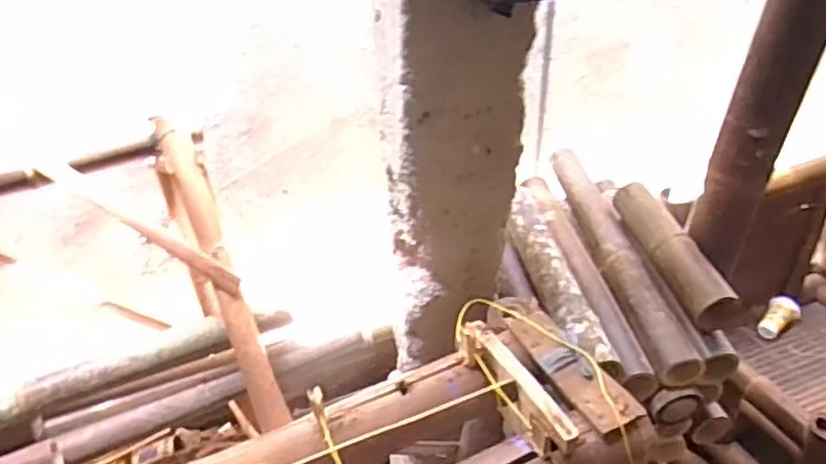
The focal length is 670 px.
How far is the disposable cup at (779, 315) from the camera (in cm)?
166.3
